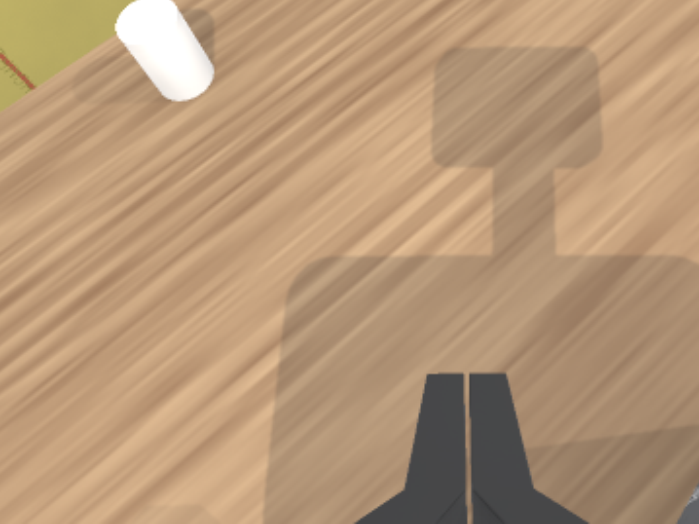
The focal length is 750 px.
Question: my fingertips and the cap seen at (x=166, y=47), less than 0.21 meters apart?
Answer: yes

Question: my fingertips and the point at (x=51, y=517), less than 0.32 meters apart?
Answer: yes

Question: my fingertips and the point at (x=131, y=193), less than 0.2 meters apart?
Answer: yes

